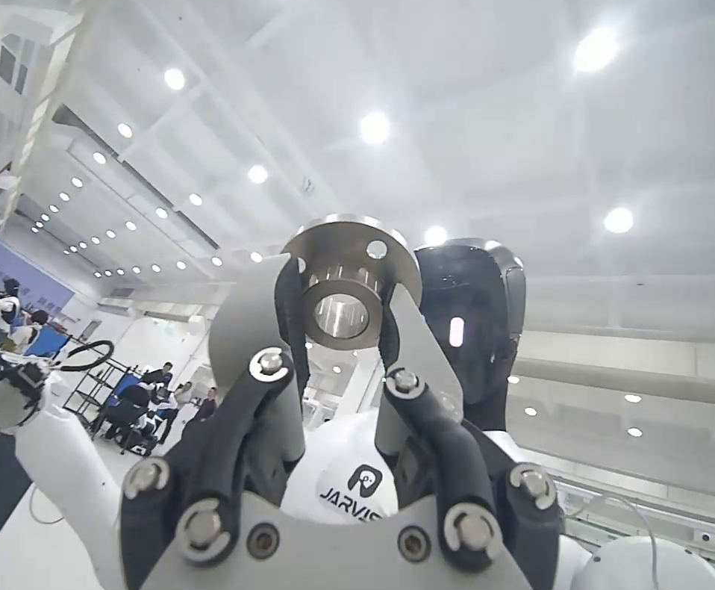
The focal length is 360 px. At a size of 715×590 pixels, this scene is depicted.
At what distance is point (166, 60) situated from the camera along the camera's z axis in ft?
13.32

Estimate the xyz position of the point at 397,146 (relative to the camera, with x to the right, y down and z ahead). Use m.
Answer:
(0.433, -1.612, 3.865)

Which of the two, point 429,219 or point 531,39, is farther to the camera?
point 429,219

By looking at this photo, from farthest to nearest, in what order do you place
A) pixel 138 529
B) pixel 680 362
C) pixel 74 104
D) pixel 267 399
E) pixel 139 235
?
pixel 139 235 > pixel 74 104 > pixel 680 362 > pixel 267 399 > pixel 138 529

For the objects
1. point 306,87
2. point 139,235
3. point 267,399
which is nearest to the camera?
point 267,399

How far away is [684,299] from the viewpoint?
3857 millimetres

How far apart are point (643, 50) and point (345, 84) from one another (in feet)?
8.08

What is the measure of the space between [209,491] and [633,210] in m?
4.37

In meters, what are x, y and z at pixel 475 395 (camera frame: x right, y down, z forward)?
(0.150, 0.128, 0.463)

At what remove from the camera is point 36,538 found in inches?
78.02

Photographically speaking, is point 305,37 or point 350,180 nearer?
point 305,37

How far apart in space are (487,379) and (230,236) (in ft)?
21.54

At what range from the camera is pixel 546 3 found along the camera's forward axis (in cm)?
252.3

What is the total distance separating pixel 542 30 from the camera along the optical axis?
2657 mm

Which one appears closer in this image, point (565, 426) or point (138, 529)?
point (138, 529)

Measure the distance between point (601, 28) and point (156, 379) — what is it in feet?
21.73

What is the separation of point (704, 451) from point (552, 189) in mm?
4260

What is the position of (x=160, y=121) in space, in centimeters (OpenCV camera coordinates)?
(-280.9, -247.6, 482.8)

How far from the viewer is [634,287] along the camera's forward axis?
402.6cm

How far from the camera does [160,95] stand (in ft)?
14.72

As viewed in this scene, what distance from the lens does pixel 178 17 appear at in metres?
3.60

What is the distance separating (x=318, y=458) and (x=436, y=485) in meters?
0.36

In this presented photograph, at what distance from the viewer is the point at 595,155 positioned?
10.473 ft
